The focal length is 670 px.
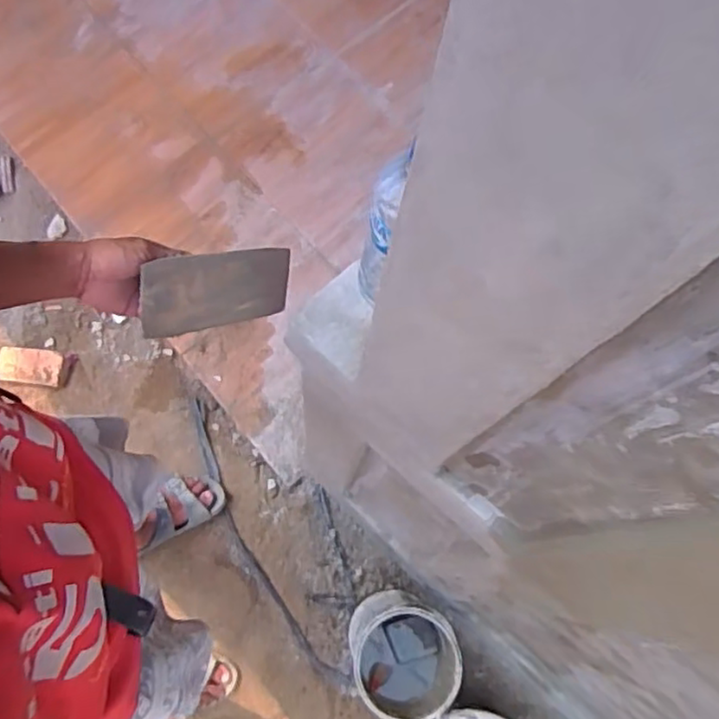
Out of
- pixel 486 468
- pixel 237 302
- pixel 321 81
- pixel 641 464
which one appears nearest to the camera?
pixel 641 464

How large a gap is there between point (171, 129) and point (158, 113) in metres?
0.053

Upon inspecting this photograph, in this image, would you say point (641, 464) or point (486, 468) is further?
point (486, 468)

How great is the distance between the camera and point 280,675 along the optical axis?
4.194 ft

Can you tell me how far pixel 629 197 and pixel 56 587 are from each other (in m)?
0.330

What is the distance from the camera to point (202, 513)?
1292 mm

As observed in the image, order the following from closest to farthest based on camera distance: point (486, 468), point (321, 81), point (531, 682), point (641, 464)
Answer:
point (641, 464) → point (486, 468) → point (531, 682) → point (321, 81)

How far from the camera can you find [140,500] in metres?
0.819

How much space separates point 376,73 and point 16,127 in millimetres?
863

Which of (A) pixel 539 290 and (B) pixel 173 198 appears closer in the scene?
(A) pixel 539 290

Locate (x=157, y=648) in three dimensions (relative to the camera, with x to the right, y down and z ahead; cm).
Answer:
(-21.5, 30.5, 71.5)

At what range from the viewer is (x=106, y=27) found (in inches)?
61.66

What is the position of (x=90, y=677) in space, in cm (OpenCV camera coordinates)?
(-17.5, 20.5, 43.4)

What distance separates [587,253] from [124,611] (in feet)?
1.442

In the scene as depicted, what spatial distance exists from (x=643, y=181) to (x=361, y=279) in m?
0.417

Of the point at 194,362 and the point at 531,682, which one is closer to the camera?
the point at 531,682

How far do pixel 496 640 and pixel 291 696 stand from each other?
1.286 feet

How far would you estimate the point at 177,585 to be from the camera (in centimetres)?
125.0

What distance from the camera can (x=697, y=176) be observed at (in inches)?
7.09

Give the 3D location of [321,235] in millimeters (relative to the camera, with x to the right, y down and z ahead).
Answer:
(-86, -275, 1469)

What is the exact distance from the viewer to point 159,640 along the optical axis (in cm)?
73.3

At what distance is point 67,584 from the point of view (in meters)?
0.369

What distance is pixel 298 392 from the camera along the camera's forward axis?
1.408 meters
